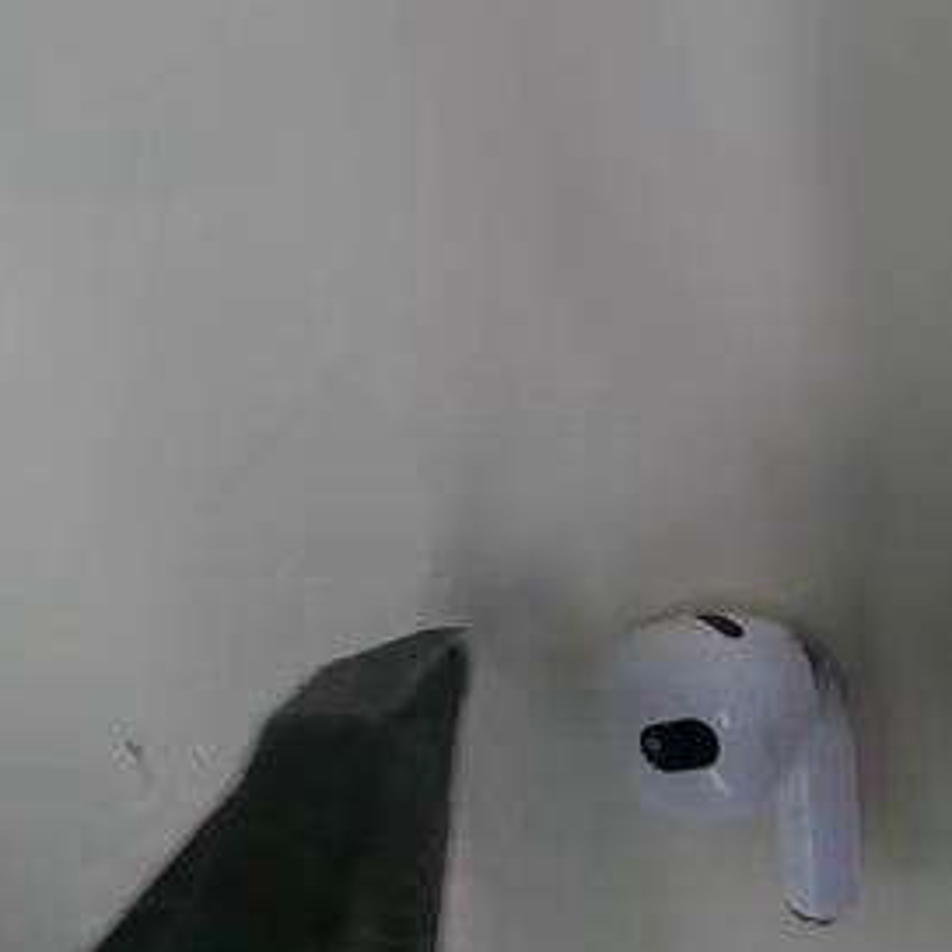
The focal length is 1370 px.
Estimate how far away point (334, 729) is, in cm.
8.6
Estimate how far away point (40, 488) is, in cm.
10.6
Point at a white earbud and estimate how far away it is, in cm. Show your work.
Location: (729, 715)
Endpoints: (626, 641), (859, 820)
Size in pixels = sqrt((859 - 626)**2 + (820 - 641)**2) = 294 px
True size ~ 2.3 cm
Depth = focal length * true size / size in pixels = 1370 * 2.3 / 294 = 10.7 cm
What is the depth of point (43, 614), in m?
0.111
